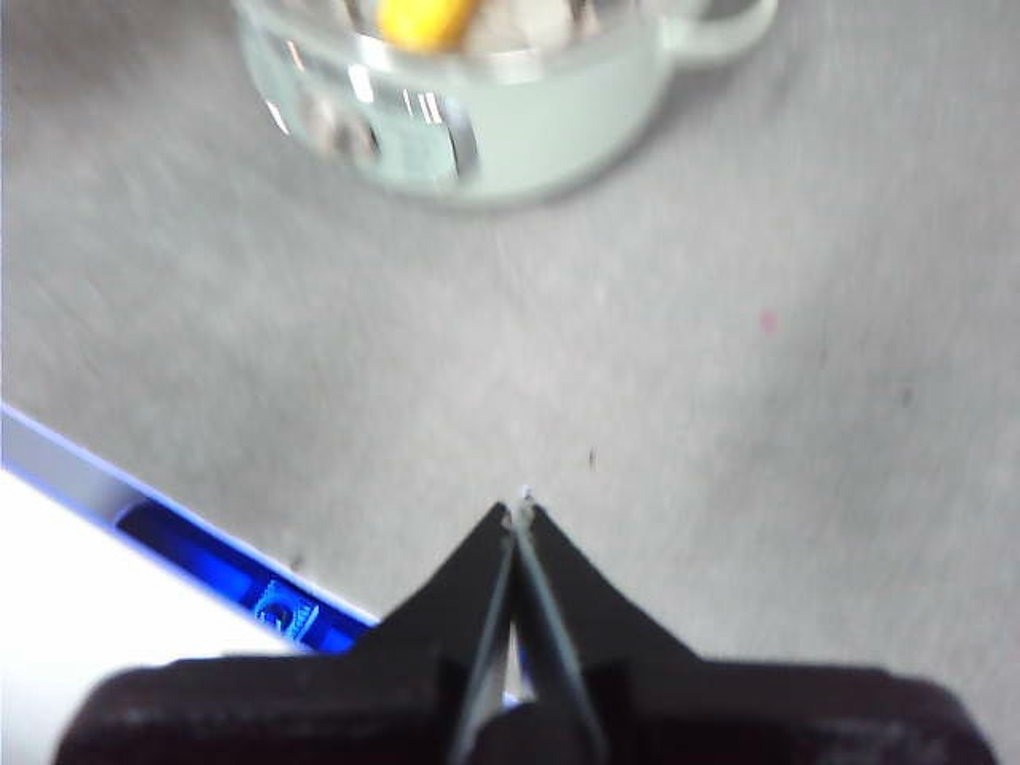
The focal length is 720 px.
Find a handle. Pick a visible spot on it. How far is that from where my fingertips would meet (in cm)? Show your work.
Where the fingertips would meet: at (528, 552), depth ~ 12.3 cm
Handle: at (695, 40), depth ~ 32.7 cm
Forward = object depth - fingertip depth = 32.7 - 12.3 = 20.4 cm
Right of the fingertips ~ 7.7 cm
Down from the fingertips ~ -18.3 cm
Total distance = sqrt(forward**2 + right**2 + down**2) = sqrt(20.4**2 + 7.7**2 + (-18.3)**2) = 28.5 cm
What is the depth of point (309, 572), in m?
0.37
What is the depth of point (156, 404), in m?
0.38
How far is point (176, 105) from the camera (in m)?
0.42
